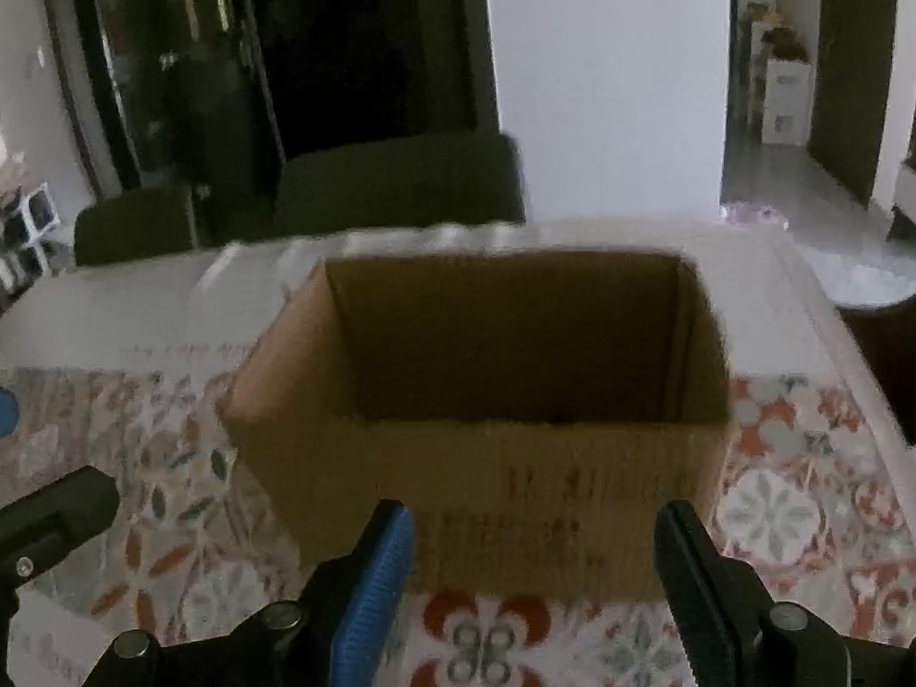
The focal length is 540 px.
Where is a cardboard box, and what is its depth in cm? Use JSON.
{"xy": [533, 400], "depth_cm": 38.3}
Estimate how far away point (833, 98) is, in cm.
254.9
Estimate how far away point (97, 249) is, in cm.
77.5
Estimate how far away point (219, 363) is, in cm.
50.9
